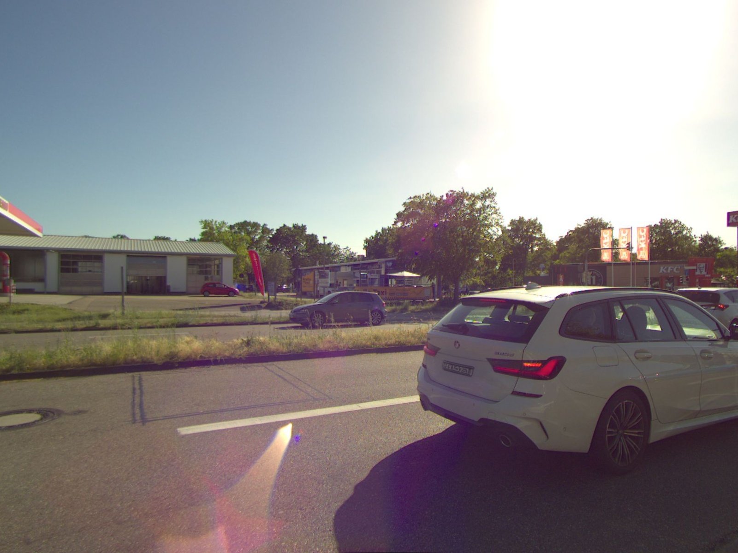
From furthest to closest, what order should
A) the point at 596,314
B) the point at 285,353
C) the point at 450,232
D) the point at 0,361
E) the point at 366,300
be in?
the point at 450,232
the point at 366,300
the point at 285,353
the point at 0,361
the point at 596,314

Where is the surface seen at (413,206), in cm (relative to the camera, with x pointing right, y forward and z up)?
(307, 3124, 465)

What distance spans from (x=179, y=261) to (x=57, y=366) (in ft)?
162

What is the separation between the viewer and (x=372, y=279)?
43.6 m

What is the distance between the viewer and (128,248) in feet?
167

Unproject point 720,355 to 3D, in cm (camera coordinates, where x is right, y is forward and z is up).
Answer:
(341, 422, -74)

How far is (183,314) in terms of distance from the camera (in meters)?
20.2

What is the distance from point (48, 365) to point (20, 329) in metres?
12.4

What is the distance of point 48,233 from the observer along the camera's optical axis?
54919mm

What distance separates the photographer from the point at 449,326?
12.7 ft

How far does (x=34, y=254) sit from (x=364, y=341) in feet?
166

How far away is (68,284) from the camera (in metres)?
49.0

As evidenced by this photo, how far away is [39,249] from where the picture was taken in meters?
47.6

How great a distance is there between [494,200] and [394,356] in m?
26.7

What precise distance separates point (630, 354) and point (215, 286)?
163ft

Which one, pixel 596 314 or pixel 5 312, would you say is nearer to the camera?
pixel 596 314

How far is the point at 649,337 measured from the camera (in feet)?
12.4

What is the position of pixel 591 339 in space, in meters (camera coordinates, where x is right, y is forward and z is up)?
(1.78, 3.54, -0.48)

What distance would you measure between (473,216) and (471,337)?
29.9 metres

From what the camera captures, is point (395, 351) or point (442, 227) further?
point (442, 227)

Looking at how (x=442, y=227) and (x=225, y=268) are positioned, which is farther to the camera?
(x=225, y=268)

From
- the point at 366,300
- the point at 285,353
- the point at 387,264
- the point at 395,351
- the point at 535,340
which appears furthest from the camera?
the point at 387,264

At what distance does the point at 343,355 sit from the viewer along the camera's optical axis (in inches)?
346
